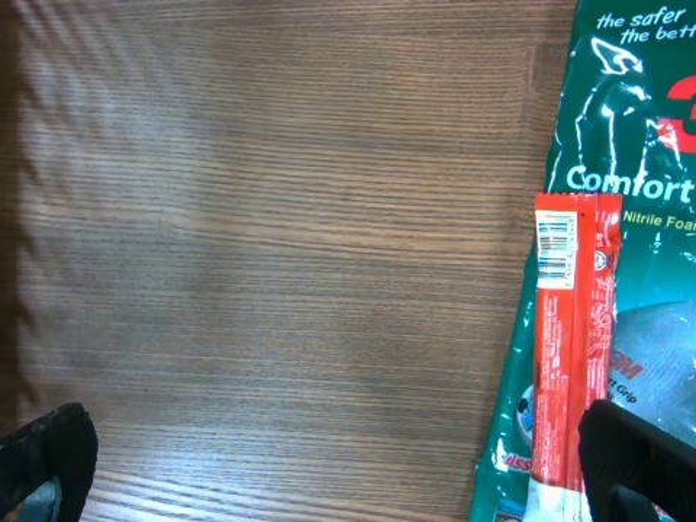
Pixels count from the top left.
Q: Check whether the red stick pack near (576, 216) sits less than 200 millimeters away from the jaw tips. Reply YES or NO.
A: YES.
